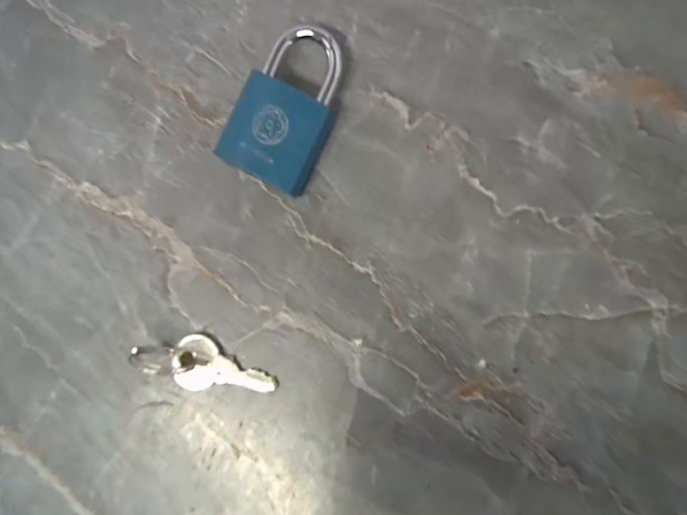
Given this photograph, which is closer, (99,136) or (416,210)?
(416,210)

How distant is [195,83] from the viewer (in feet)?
0.566

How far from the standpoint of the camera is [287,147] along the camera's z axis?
0.505 ft

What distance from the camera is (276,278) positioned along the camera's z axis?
0.162 m

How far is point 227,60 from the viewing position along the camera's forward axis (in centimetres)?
17.1

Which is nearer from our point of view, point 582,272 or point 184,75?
point 582,272

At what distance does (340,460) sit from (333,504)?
0.011 m

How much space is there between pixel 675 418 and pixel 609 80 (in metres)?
0.085

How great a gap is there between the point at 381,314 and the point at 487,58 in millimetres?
72

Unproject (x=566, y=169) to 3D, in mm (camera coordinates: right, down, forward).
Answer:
(61, -22, 147)

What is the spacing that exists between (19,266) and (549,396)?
157 millimetres

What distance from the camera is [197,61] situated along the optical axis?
0.568 feet

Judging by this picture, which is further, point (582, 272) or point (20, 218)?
point (20, 218)

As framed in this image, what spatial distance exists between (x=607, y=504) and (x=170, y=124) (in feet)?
0.512

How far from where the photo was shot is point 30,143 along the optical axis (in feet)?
0.597

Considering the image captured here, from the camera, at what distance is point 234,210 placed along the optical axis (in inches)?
6.54

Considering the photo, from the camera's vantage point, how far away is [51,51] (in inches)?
7.22

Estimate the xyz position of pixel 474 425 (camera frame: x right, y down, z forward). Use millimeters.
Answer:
(36, 42, 146)

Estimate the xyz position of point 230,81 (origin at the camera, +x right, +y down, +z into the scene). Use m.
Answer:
(-0.031, -0.047, 0.170)

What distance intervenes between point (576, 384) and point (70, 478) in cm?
14.5

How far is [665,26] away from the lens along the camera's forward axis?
145mm
